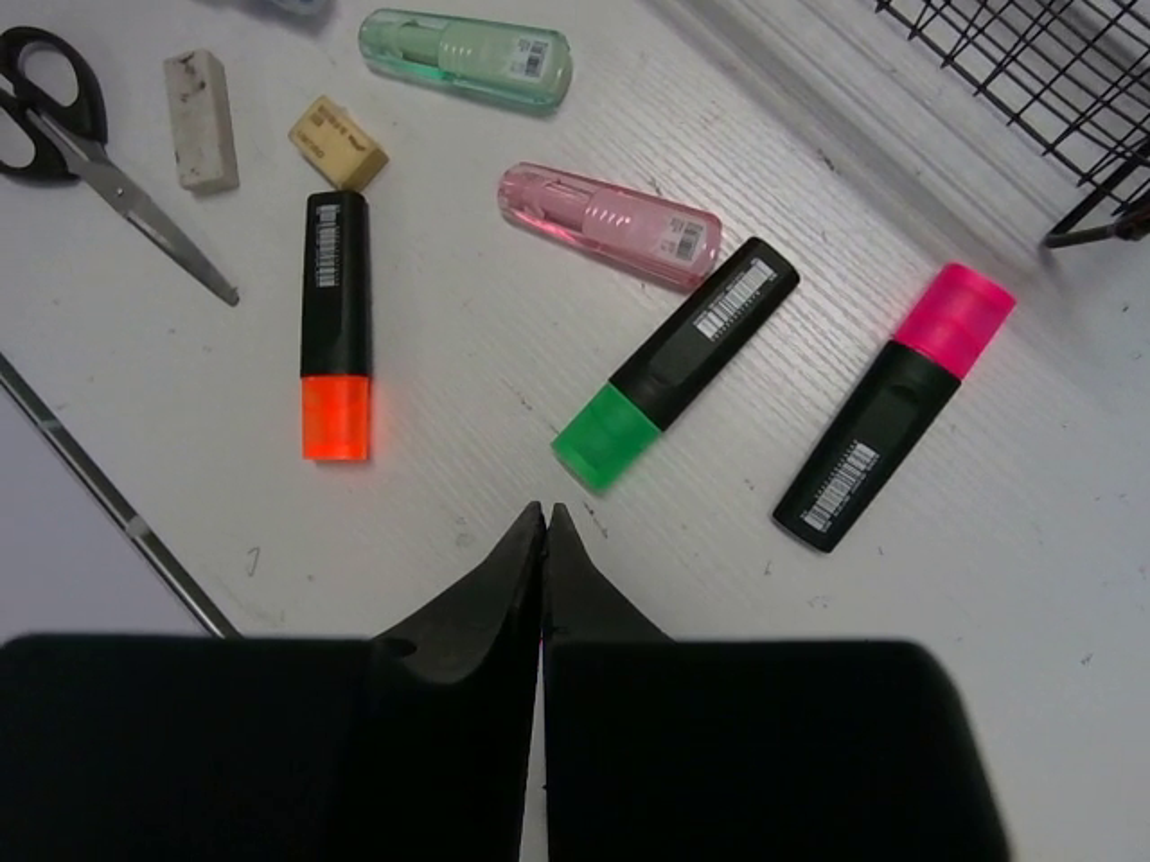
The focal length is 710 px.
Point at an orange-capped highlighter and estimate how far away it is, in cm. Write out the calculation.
Position in the image: (336, 259)
Edge pixels: (336, 193), (336, 458)
Span in pixels = 458 − 193 = 265 px
Real span ≈ 10.3 cm
Depth = focal length × real span / span in pixels = 710 × 10.3 / 265 = 27.6 cm
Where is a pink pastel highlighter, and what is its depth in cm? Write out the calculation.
Position in the image: (665, 241)
Edge pixels: (499, 185), (716, 257)
Span in pixels = √((716 − 499)² + (257 − 185)²) = 229 px
Real span ≈ 8.5 cm
Depth = focal length × real span / span in pixels = 710 × 8.5 / 229 = 26.4 cm
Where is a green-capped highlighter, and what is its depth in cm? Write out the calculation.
Position in the image: (644, 395)
Edge pixels: (575, 472), (777, 253)
Span in pixels = √((777 − 575)² + (472 − 253)²) = 298 px
Real span ≈ 10.4 cm
Depth = focal length × real span / span in pixels = 710 × 10.4 / 298 = 24.8 cm
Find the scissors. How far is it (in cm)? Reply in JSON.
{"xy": [69, 133], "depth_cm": 30.2}
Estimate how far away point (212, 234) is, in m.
0.295
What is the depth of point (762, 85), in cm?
25.5
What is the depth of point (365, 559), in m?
0.283
